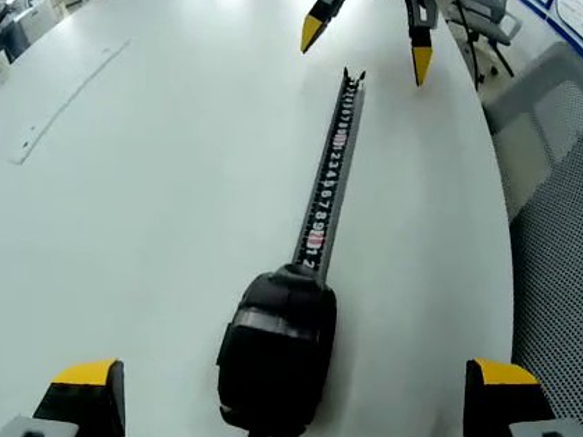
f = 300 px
Prompt: Who's closer to the camera, point (466,281) or the tape measure at (277,351)?
a: the tape measure at (277,351) b: point (466,281)
Response: a

Prompt: Out of point (150,9) and point (159,188), which is closer in?
a: point (150,9) b: point (159,188)
Response: b

Prompt: What distance separates point (148,109) from the camera?
a: 0.66 meters b: 0.30 meters c: 0.14 meters
Response: b

Prompt: If you stretched a string from point (148,109) straight to the tape measure at (277,351), how long would it be?
a: 0.32 meters b: 0.62 meters
Response: a

Prompt: Say the depth of point (182,81).
a: 0.33 meters b: 0.17 meters
Response: a

Prompt: Can you measure point (263,29) to point (466,281)?
a: 0.44 meters b: 0.75 meters
Response: a

Prompt: Please tell me whether point (263,29) or point (369,369) is farther from the camera.
a: point (263,29) b: point (369,369)
Response: a

